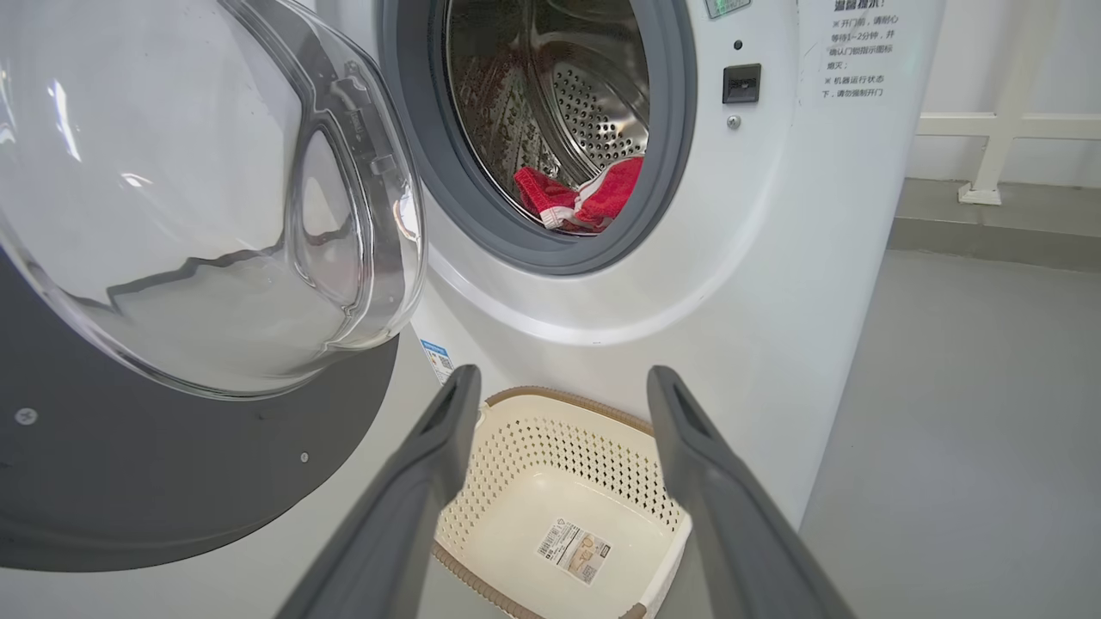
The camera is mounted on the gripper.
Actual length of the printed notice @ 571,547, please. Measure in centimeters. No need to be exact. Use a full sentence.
Taking its longest dimension, the printed notice @ 571,547 measures about 8 cm.

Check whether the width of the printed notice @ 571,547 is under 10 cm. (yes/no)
yes

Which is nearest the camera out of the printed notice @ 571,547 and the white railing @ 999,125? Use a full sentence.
Of the printed notice @ 571,547 and the white railing @ 999,125, the camera is closer to the printed notice.

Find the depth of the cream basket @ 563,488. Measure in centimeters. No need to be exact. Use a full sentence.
In this image, the depth of the cream basket @ 563,488 is roughly 60 cm.

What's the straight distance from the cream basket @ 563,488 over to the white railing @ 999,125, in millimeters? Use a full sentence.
The cream basket @ 563,488 and the white railing @ 999,125 are 1128 mm apart.

